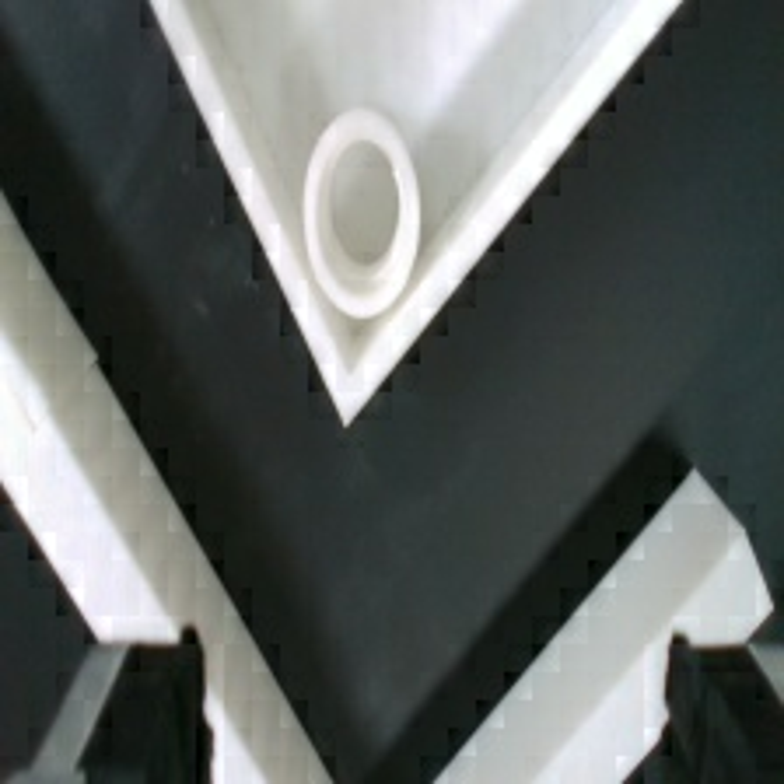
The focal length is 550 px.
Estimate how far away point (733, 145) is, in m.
0.18
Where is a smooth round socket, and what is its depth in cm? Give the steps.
Position in the image: (355, 288)
Edge pixels: (306, 213), (418, 213)
Apparent span = 418 − 306 = 112 px
Physical span ≈ 3.2 cm
Depth = focal length × physical span ÷ apparent span = 550 × 3.2 ÷ 112 = 15.7 cm
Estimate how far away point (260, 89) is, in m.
0.17
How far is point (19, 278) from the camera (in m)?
0.17
